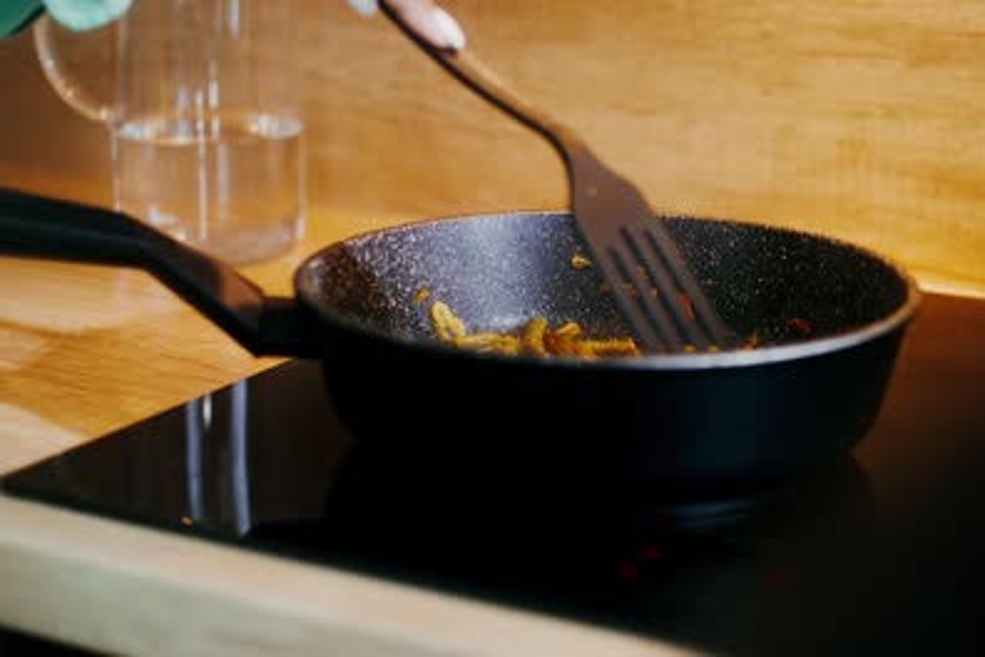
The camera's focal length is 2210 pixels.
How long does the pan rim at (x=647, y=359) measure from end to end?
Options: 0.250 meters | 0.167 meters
0.250 meters
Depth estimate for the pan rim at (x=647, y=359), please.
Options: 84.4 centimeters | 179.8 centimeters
84.4 centimeters
